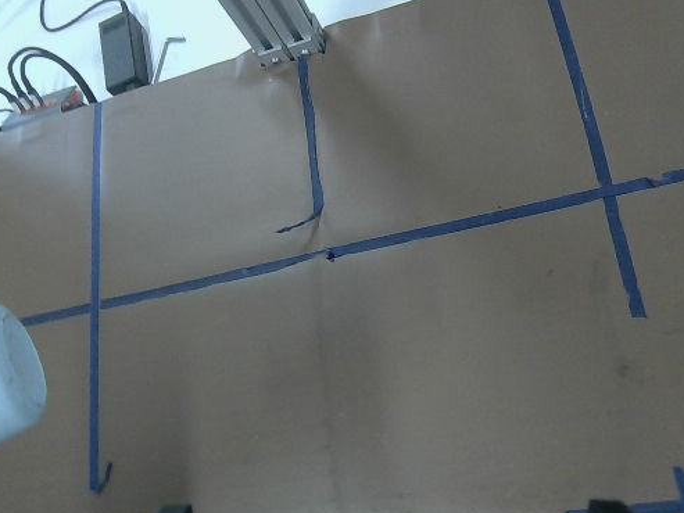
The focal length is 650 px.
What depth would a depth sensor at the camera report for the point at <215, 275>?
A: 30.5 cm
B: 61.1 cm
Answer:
B: 61.1 cm
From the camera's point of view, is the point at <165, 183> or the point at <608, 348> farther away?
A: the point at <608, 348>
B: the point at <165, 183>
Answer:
B: the point at <165, 183>
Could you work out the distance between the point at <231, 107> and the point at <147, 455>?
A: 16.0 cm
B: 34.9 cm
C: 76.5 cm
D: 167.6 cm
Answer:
B: 34.9 cm
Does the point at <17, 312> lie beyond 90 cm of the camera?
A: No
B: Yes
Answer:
A: No
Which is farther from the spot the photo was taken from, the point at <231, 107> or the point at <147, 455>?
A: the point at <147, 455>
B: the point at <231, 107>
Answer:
B: the point at <231, 107>
